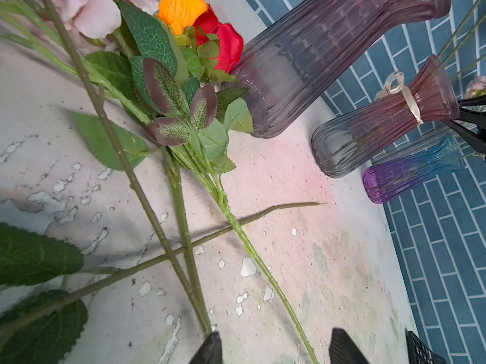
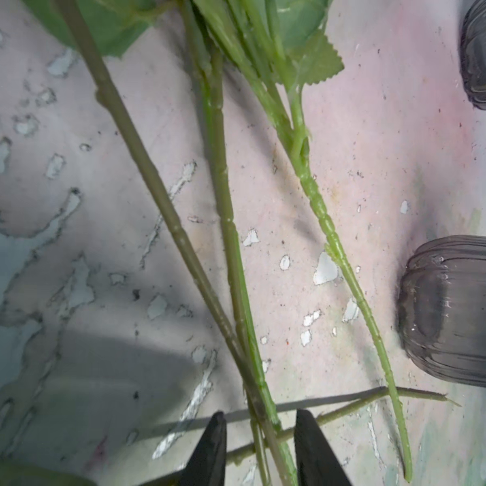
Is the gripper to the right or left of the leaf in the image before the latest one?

Right

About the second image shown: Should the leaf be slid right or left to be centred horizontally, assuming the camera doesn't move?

Left

